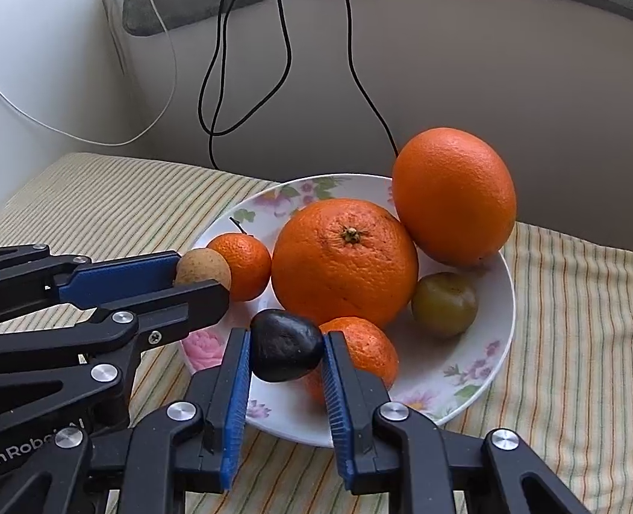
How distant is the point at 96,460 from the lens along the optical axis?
0.196 feet

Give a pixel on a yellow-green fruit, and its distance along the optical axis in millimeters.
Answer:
(444, 303), 163 millimeters

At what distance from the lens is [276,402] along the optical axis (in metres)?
0.149

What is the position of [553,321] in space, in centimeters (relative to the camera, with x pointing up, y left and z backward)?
(-3.9, -14.5, -19.0)

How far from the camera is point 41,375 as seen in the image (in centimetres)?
7.0

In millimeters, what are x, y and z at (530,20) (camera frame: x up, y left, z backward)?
(213, -204, -248)

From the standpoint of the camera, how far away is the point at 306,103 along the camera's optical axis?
397 mm

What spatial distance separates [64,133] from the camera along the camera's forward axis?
15.55 inches

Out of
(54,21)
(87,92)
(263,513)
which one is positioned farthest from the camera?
(87,92)

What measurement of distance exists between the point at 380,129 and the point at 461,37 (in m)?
0.141

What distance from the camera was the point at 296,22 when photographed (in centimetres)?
33.1

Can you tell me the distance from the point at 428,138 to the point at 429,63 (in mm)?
204

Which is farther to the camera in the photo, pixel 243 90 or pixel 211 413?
pixel 243 90

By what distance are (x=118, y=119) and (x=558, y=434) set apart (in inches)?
24.76

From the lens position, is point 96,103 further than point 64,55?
Yes

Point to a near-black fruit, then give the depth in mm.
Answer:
[285, 345], 112 mm

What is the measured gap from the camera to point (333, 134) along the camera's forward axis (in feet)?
1.367

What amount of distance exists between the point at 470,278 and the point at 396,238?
0.054 m

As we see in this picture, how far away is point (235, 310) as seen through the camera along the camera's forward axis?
196 mm
